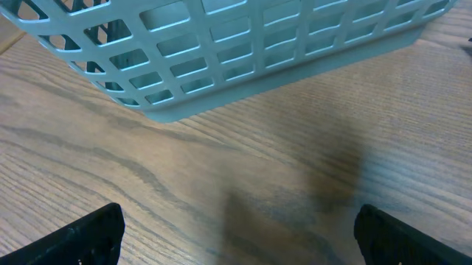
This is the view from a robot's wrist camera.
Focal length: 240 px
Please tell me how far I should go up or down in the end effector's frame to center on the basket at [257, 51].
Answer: Move the gripper 4.9 centimeters up.
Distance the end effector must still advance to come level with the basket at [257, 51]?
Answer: 11.5 centimeters ahead.
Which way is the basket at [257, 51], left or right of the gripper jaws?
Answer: Hmm, right.
